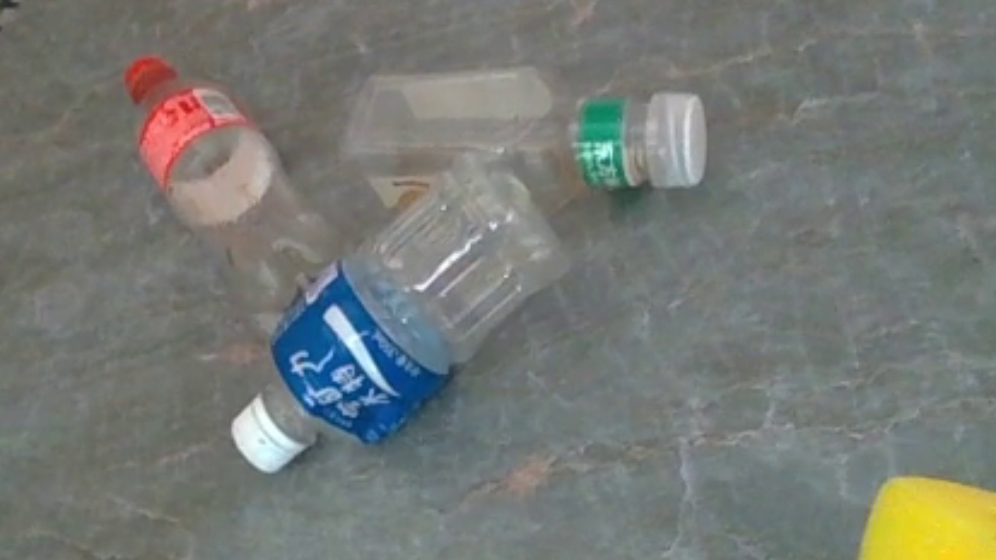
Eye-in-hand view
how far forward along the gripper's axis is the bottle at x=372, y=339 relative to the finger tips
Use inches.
9.3 in.
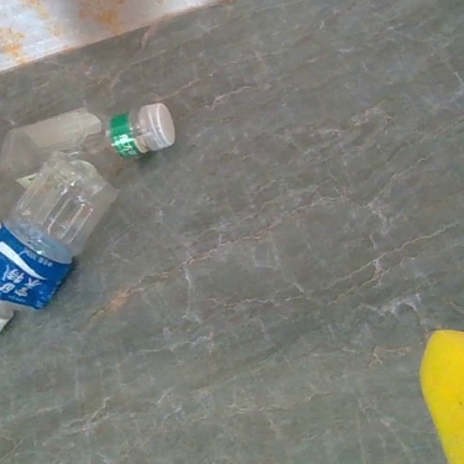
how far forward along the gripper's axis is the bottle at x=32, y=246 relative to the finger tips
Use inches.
9.6 in.
